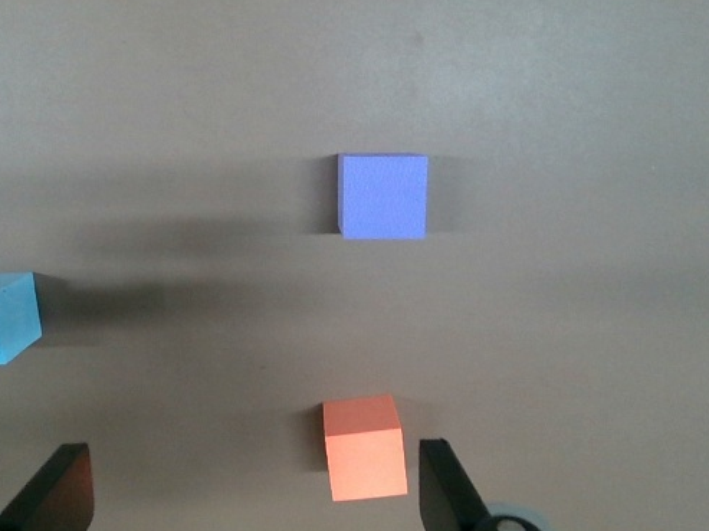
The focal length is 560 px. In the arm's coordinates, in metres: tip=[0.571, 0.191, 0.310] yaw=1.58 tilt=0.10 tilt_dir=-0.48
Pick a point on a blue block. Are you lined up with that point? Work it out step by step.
Blue block: at (6, 295)
Where the gripper would land: (293, 245)
Error right in the picture ≈ -0.221 m
Error up in the picture ≈ -0.028 m
Picture right, in the arm's axes = (cos(yaw), sin(yaw)) = (cos(1.58), sin(1.58)) = (-0.009, 1.000)
Picture up, in the arm's axes = (-sin(yaw), cos(yaw)) = (-1.000, -0.009)
Move = error right * picture right + error up * picture up = -0.221 * (-0.009, 1.000) + (-0.028) * (-1.000, -0.009) = (0.030, -0.221) m
Goal = tip + move = (0.571, 0.191) + (0.030, -0.221) = (0.601, -0.030) m
Length of the move = sqrt(0.030^2 + (-0.221)^2) = 0.223 m
Lined up (within 0.02 m)? 0.223 >= 0.02, so no
